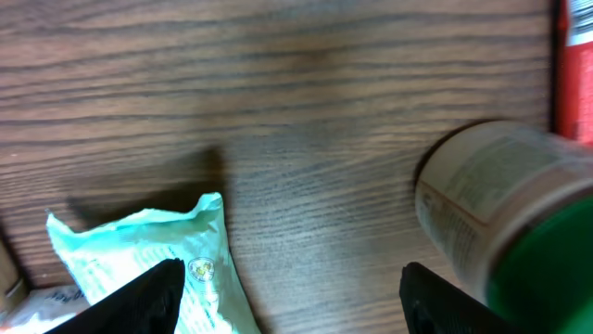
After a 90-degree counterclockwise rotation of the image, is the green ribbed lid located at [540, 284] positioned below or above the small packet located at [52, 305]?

above

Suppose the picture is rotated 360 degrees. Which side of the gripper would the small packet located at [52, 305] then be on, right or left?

left

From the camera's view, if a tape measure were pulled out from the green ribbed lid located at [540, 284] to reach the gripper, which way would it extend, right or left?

left

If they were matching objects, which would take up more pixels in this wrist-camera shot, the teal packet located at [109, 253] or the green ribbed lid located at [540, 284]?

the green ribbed lid

